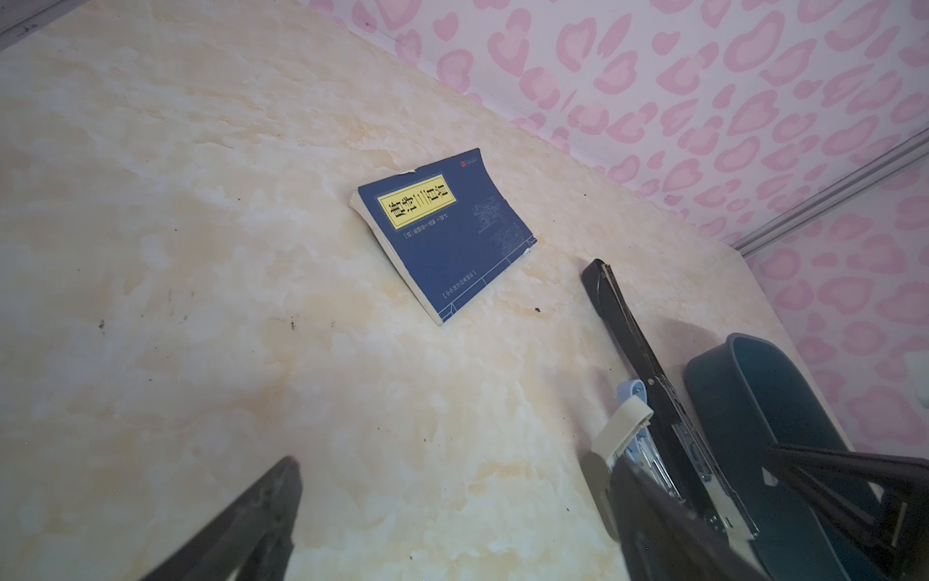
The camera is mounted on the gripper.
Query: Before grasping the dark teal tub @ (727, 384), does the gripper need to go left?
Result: no
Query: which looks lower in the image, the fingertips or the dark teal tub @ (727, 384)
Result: The fingertips are lower in the image.
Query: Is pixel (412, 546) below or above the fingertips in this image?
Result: Pixel (412, 546) appears below the fingertips in the image.
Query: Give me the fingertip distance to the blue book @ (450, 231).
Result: Distance is 25.2 cm.
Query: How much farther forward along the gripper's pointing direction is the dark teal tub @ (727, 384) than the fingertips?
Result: 21.6 cm more.
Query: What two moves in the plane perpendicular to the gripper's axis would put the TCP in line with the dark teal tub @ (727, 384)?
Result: It's 31.2 cm to the right and 16.3 cm down in the gripper's frame.
